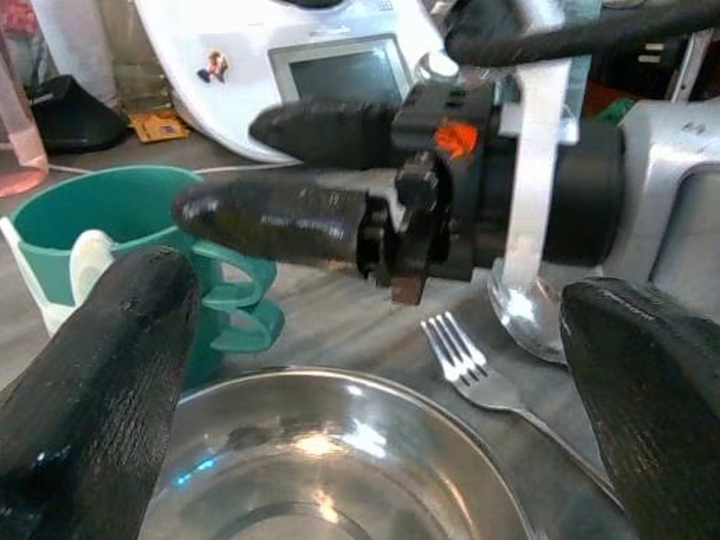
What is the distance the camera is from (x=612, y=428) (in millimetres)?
87

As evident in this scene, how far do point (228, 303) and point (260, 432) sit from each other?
0.052 metres

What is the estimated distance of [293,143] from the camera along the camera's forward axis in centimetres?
22.1

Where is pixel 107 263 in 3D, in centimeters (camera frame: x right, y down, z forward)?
(-8.9, -0.2, 19.4)

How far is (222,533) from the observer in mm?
199

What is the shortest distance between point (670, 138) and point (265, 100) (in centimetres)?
35.7

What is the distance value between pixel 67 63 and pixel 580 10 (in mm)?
451

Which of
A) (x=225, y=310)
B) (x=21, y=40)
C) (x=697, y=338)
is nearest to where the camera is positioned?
(x=697, y=338)

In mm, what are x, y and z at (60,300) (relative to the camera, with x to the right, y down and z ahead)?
(-114, 12, 208)

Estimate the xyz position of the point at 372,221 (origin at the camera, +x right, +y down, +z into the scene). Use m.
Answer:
(0.003, -0.014, 0.158)

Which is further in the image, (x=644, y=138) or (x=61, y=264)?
(x=61, y=264)

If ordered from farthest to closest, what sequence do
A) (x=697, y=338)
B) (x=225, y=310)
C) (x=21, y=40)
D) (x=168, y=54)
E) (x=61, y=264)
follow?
(x=21, y=40) > (x=168, y=54) > (x=225, y=310) > (x=61, y=264) > (x=697, y=338)

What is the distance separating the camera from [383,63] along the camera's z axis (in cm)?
48.7

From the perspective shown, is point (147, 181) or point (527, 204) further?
point (147, 181)

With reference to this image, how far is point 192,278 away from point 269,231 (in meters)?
0.063

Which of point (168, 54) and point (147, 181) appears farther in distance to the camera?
point (168, 54)

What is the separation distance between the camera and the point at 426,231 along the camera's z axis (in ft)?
0.516

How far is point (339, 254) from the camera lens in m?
0.155

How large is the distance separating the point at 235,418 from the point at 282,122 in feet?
0.387

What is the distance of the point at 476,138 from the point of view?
152 millimetres

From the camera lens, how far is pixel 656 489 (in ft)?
0.249

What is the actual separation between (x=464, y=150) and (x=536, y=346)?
155 millimetres

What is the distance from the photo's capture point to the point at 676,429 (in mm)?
71
